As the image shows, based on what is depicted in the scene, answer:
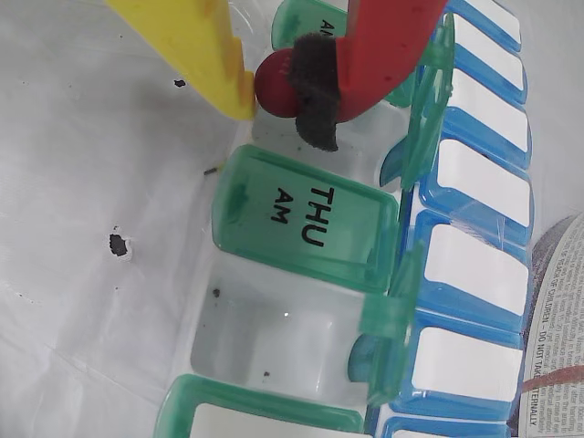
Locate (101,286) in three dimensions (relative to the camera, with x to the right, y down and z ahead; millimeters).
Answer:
(-94, 35, 114)

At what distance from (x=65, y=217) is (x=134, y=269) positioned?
1.72 inches

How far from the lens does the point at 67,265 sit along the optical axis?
112 mm

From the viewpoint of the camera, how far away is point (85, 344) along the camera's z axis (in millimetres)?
109

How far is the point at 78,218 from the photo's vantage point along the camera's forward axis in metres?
0.116

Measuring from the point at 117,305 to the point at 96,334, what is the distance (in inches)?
0.63

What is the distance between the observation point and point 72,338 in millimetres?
108

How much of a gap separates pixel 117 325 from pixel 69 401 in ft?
0.125

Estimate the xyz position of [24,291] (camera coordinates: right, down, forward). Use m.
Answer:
(-0.126, 0.035, 0.106)

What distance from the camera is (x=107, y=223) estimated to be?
11.9 centimetres

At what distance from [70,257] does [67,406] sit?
0.070m

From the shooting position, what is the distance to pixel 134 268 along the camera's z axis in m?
0.119

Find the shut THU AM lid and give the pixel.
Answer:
[301,214]

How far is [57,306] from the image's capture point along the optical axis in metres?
0.108

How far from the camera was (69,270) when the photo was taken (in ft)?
0.367
